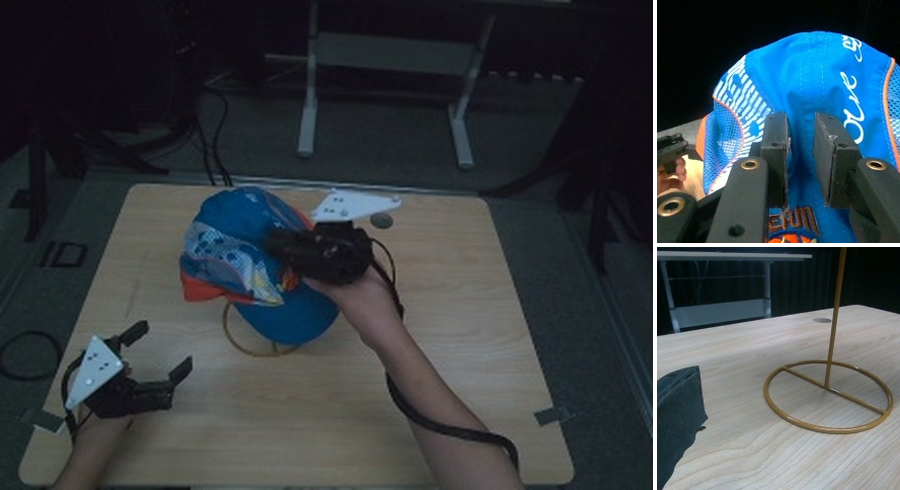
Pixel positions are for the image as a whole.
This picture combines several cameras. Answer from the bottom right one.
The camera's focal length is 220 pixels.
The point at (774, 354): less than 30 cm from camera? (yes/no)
No
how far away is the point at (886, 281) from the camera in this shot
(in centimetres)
135.7 cm
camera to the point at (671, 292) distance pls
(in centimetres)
161.9 cm
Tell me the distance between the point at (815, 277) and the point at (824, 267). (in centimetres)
13.4 cm
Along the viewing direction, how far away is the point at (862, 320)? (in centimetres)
57.5 cm
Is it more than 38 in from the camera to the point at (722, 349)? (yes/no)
No
